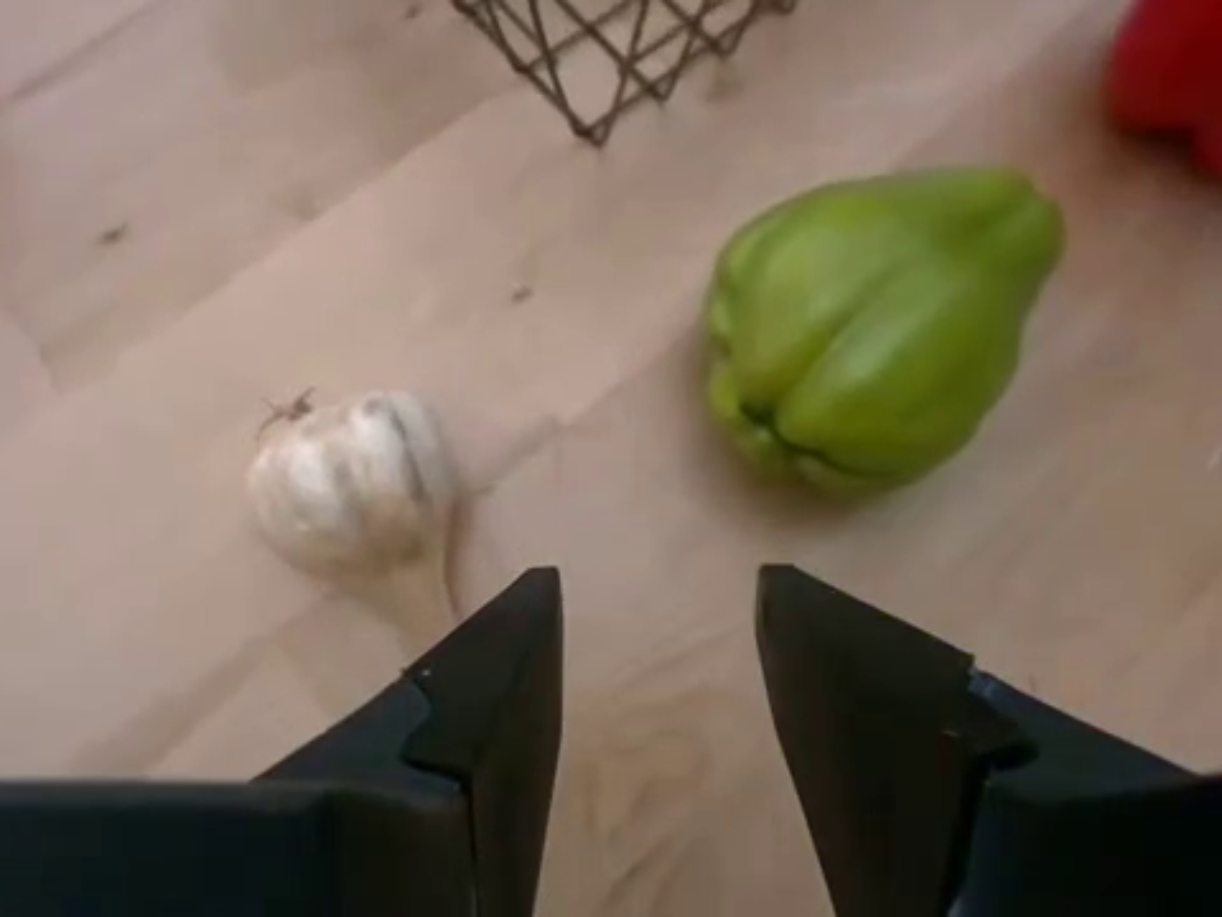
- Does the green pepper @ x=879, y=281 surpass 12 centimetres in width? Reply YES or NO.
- NO
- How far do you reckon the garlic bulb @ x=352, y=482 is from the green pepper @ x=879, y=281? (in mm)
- around 117 millimetres
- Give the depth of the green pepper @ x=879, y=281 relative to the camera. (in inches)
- around 6.7 inches
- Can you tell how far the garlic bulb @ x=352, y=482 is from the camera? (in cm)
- around 17.2 centimetres
